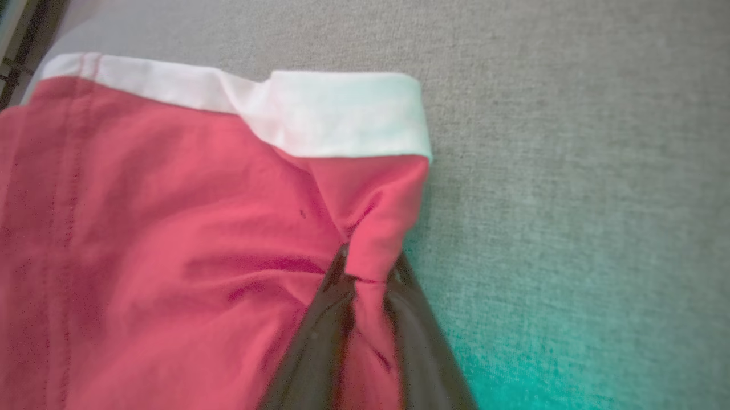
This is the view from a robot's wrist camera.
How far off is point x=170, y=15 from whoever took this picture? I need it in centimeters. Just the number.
22.6
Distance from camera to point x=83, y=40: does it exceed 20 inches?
No.
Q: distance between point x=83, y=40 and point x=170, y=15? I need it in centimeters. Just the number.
17.4
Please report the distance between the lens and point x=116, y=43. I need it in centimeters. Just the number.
26.0
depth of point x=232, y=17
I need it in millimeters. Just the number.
187
